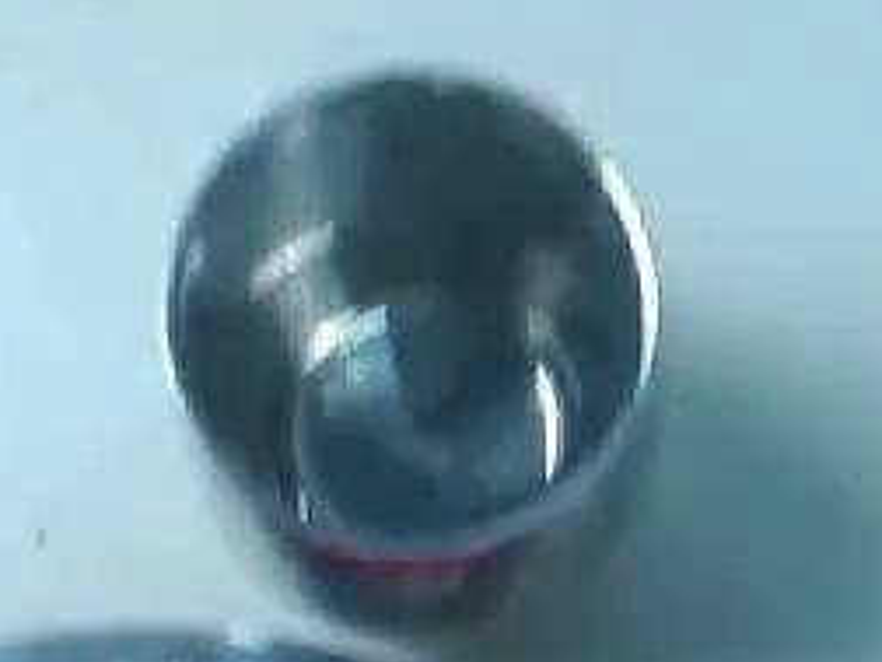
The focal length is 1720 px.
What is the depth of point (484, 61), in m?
0.318
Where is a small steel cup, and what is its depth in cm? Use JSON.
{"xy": [414, 299], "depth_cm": 28.5}
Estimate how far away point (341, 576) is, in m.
0.234
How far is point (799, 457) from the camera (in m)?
0.295
